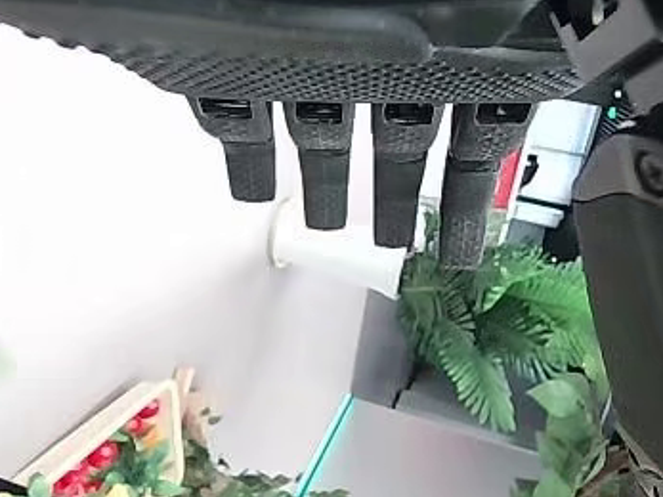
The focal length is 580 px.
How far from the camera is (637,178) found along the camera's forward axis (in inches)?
2.67

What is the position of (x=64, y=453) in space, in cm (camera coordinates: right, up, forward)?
(-50.7, -39.0, 110.6)

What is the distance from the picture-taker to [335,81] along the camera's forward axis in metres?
0.08

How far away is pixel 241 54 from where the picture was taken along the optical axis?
0.231ft

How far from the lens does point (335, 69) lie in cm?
8.0

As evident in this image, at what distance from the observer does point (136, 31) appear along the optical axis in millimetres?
66

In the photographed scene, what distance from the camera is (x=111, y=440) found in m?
1.16

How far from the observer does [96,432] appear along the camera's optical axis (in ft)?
3.80

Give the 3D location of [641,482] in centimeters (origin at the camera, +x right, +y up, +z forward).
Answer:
(5.3, -4.0, 9.7)

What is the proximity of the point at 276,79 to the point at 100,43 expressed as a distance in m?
0.03

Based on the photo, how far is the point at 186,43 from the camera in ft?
0.22

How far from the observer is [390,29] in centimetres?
6.3

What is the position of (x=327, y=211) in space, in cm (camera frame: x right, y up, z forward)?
(-0.1, 1.1, 16.8)
